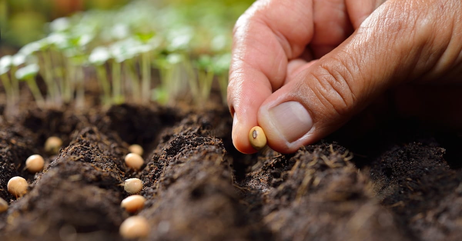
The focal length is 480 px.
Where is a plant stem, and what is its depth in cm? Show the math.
Pixel: (145, 76)
Edge pixels: (145, 52), (145, 101)
Size in the image = 101 - 52 = 49 px
Physical size ≈ 3.0 cm
Depth = focal length * physical size / size in the image = 480 * 3.0 / 49 = 29.4 cm
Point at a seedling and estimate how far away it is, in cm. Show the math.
Pixel: (101, 71)
Edge pixels: (97, 47), (107, 105)
Size in the image = sqrt((107 - 97)^2 + (105 - 47)^2) = 59 px
Physical size ≈ 3.5 cm
Depth = focal length * physical size / size in the image = 480 * 3.5 / 59 = 28.5 cm
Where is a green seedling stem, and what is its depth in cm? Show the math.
Pixel: (49, 76)
Edge pixels: (44, 50), (53, 102)
Size in the image = sqrt((53 - 44)^2 + (102 - 50)^2) = 53 px
Physical size ≈ 3.4 cm
Depth = focal length * physical size / size in the image = 480 * 3.4 / 53 = 30.8 cm
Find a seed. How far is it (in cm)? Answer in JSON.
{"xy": [134, 227], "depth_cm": 15.2}
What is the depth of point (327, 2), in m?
0.235
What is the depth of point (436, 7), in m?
0.184
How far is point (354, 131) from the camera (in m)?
0.234
